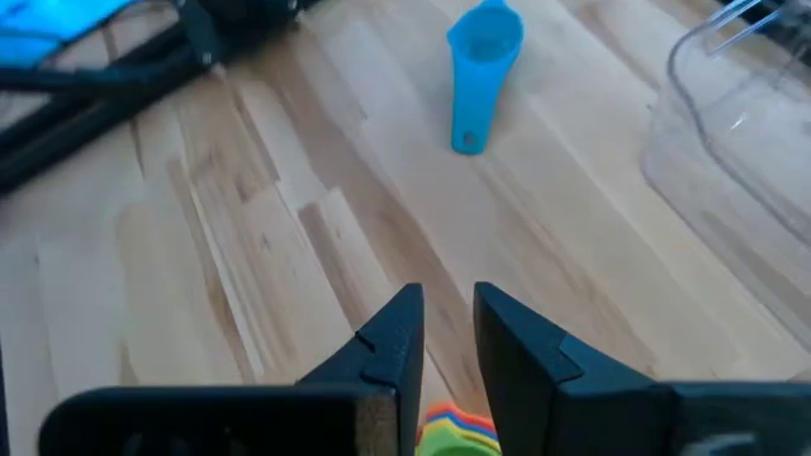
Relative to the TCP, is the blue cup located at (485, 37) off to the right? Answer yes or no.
Yes
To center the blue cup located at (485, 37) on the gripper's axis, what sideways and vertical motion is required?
Right 5.3 cm, up 8.8 cm
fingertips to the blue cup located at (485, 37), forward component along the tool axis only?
About 30.2 cm
